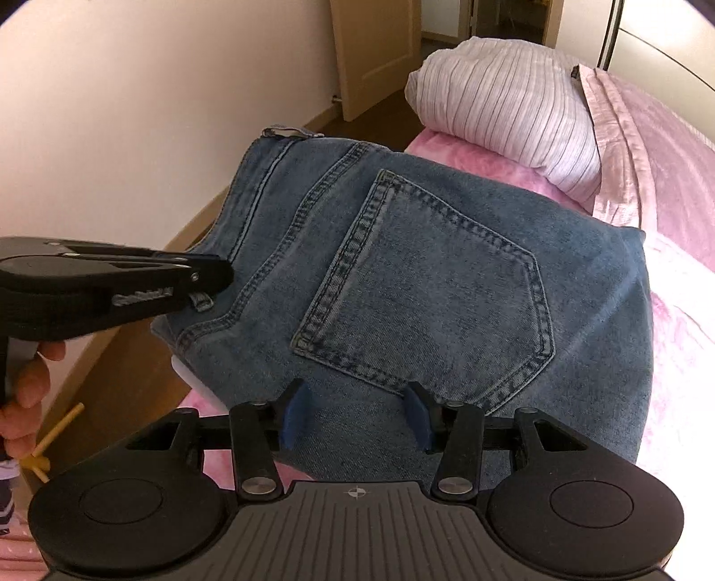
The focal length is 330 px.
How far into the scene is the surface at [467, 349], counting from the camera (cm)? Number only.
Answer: 15.7
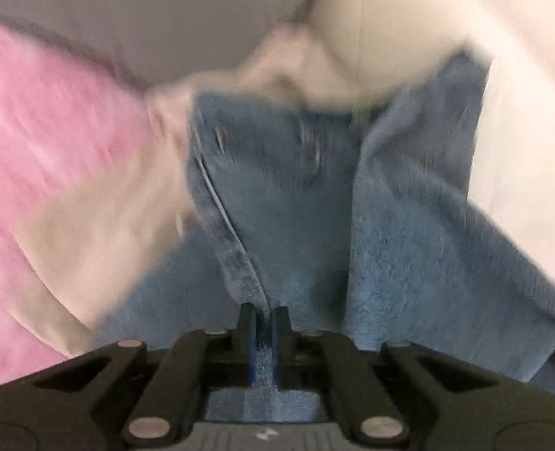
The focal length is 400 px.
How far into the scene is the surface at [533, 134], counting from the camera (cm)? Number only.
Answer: 39.2
